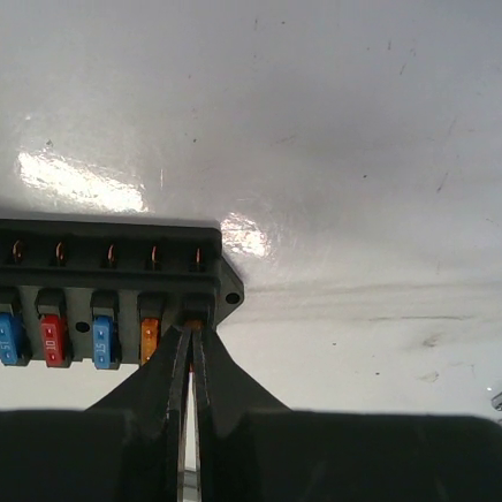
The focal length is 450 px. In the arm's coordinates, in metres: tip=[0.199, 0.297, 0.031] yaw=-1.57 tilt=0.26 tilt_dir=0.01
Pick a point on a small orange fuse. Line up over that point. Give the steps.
Small orange fuse: at (151, 325)
Where the gripper would land: (182, 320)
Gap right in the image ≈ -0.010 m
Gap up in the image ≈ 0.004 m
Image right, in the arm's axes = (cos(yaw), sin(yaw)) = (cos(-1.57), sin(-1.57)) = (0.001, -1.000)
Image up, in the arm's axes = (-sin(yaw), cos(yaw)) = (1.000, 0.001)
Move = gap right · image right + gap up · image up = -0.010 · (0.001, -1.000) + 0.004 · (1.000, 0.001) = (0.004, 0.010) m
Target = tip + move = (0.199, 0.297) + (0.004, 0.010) = (0.203, 0.307) m
Distance to move = √(0.004² + 0.010²) = 0.011 m
Already lined up (within 0.02 m)? 0.011 < 0.02, so yes
